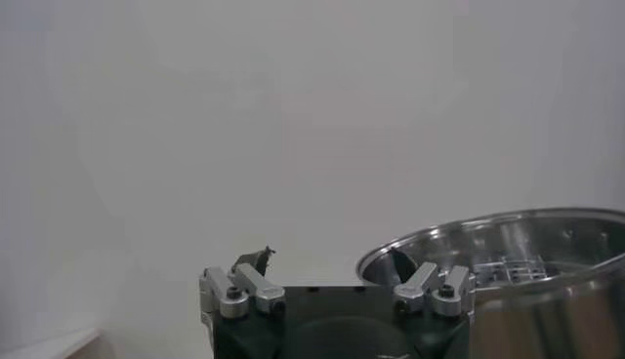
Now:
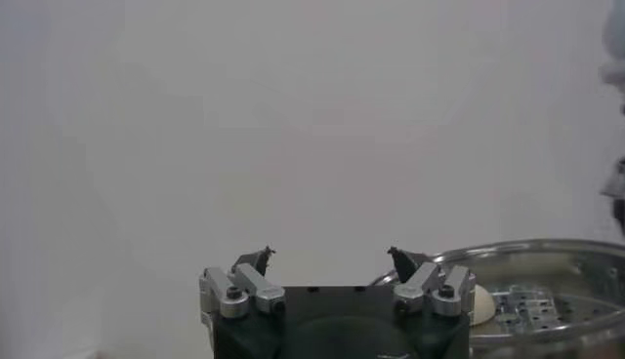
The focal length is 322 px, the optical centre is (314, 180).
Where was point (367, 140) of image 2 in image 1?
[363, 119]
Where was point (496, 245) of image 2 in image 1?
[491, 217]
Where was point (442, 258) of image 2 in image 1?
[438, 230]
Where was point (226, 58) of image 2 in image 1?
[220, 36]
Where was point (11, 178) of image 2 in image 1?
[6, 159]
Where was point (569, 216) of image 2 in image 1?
[563, 192]
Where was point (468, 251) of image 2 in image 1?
[463, 223]
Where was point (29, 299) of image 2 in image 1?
[30, 279]
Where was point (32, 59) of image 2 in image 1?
[23, 38]
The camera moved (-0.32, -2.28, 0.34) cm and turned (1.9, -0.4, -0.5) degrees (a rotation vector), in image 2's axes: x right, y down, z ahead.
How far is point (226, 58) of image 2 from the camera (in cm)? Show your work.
Match in image 1: (220, 36)
Lens distortion: small
Without the rotation = (220, 36) rotated by (-1.9, 0.4, 0.5) degrees = (225, 48)
Parallax in y = 48 − 58 = -10 px
Pixels from centre = 48 − 180 = -132 px
Depth = (focal length × move down − pixels from centre × move ahead) / parallax = (322 × (-2.28) − (-132) × 0.34) / (-10) = (-734.16 − (-44.88)) / (-10) = -689.28 / (-10) = 68.9 cm
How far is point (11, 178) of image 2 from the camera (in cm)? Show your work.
Match in image 1: (6, 159)
Lens distortion: small
Without the rotation = (6, 159) rotated by (-1.9, 0.4, 0.5) degrees = (11, 167)
Parallax in y = 167 − 178 = -11 px
Pixels from centre = 167 − 180 = -13 px
Depth = (focal length × move down − pixels from centre × move ahead) / parallax = (322 × (-2.28) − (-13) × 0.34) / (-11) = (-734.16 − (-4.42)) / (-11) = -729.74 / (-11) = 66.3 cm
